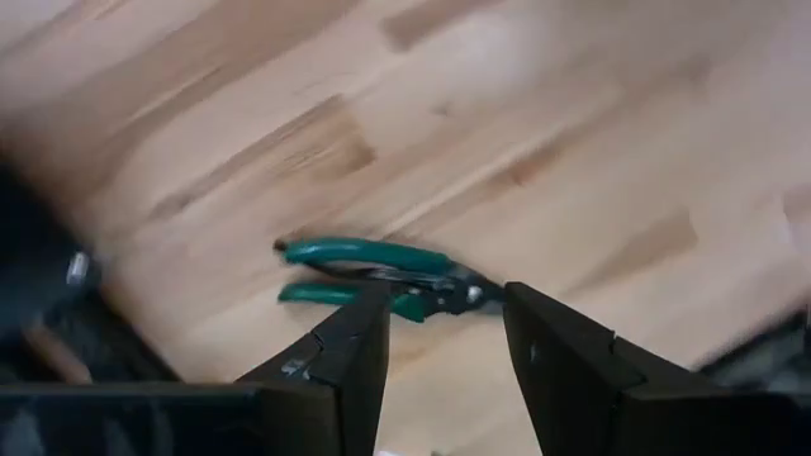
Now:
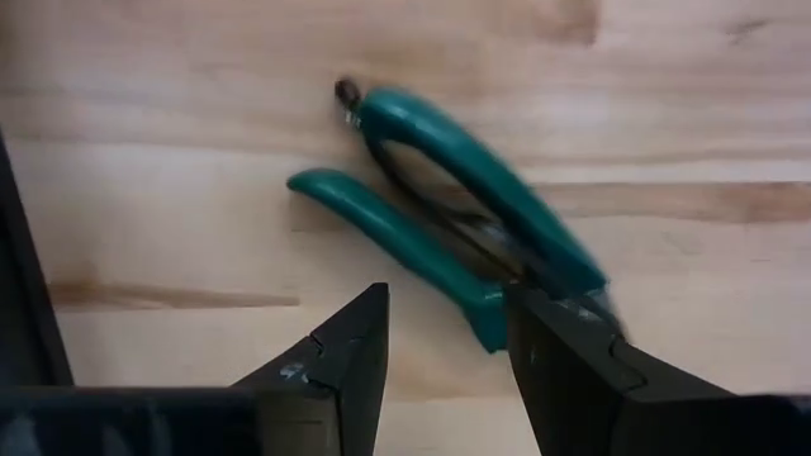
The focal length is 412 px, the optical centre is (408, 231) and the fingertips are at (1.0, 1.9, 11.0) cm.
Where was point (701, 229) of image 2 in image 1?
[495, 202]
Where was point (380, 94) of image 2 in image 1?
[292, 245]
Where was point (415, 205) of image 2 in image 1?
[342, 277]
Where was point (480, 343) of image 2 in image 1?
[407, 320]
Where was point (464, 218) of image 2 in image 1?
[366, 270]
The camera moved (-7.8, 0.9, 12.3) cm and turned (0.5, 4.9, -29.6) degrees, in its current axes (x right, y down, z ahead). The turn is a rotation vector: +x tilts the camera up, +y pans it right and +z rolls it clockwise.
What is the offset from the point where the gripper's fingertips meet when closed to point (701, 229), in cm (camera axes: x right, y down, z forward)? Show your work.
Match in image 1: (495, 202)
Lens distortion: small
Corrected for the turn = (495, 202) rotated by (-0.5, -4.9, 29.6) degrees = (462, 243)
Disparity in x = 462 - 701 = -239 px
Pixels from centre = 462 - 408 = 54 px
Depth = (focal length * move right - pixels from centre * move ahead) / disparity = (412 * (-7.8) - 54 * 12.3) / (-239) = (-3213.6 - 664.2) / (-239) = -3877.8 / (-239) = 16.2 cm
Right of the camera ~ 11.7 cm
Down from the camera ~ -0.1 cm
From the fingertips = (right, down, depth) - fingertips = (11.7, -0.1, 16.2) - (1.0, 1.9, 11.0) = (10.7, -2.0, 5.2) cm
Would closing now pinch that exact spot? no
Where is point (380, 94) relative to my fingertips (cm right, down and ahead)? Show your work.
Match in image 1: (292, 245)
Lens distortion: small
Corrected for the turn = (292, 245) rotated by (-0.5, -4.9, 29.6) degrees = (262, 179)
Disparity in x = 262 - 380 = -118 px
Pixels from centre = 262 - 408 = -146 px
Depth = (focal length * move right - pixels from centre * move ahead) / disparity = (412 * (-7.8) - (-146) * 12.3) / (-118) = (-3213.6 - (-1795.8)) / (-118) = -1417.8 / (-118) = 12.0 cm
Right of the camera = (x - centre x) * depth / focal length = (380 - 408) * 12.0 / 412 = -0.8 cm
Down from the camera = (y - centre y) * depth / focal length = (94 - 231) * 12.0 / 412 = -4.0 cm
From the fingertips = (right, down, depth) - fingertips = (-0.8, -4.0, 12.0) - (1.0, 1.9, 11.0) = (-1.8, -5.9, 1.0) cm
Would closing now pinch that exact spot? no
